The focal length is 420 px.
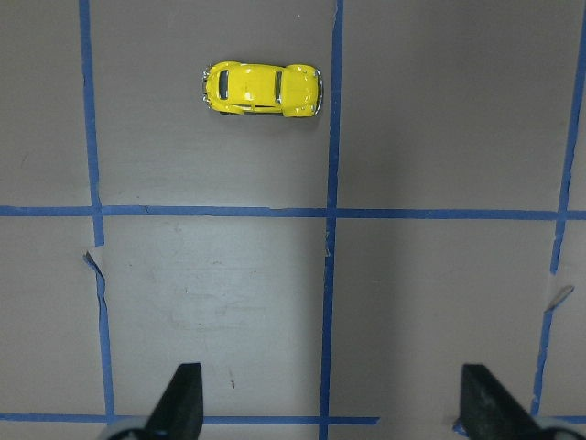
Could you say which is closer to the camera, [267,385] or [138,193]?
[138,193]

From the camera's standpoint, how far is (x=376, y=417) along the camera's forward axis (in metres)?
0.48

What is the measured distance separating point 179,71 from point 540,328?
467mm

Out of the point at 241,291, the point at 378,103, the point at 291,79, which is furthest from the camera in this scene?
the point at 241,291

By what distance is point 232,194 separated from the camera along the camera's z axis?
1.430 ft

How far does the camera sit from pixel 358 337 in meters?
0.47

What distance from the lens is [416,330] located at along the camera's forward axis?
0.47m

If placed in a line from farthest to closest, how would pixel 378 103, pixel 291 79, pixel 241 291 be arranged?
1. pixel 241 291
2. pixel 378 103
3. pixel 291 79

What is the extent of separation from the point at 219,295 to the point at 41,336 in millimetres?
200

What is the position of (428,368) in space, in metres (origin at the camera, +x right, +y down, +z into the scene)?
(0.148, 0.163, 0.473)

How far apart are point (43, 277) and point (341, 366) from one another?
1.095 feet

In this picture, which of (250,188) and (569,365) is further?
(569,365)

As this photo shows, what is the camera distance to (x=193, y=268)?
0.45 meters

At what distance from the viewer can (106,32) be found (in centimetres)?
40.5

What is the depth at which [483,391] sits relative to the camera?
0.416 feet

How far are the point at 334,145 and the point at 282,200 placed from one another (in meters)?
0.08

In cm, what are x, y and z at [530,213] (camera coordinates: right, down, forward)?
(24.5, -0.9, 44.2)

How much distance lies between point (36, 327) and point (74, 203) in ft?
0.48

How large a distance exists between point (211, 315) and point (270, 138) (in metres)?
0.20

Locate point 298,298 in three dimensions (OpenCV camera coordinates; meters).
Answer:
(0.004, 0.082, 0.456)

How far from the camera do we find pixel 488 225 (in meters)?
0.44

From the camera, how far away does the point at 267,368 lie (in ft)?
1.54

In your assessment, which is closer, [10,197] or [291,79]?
[291,79]
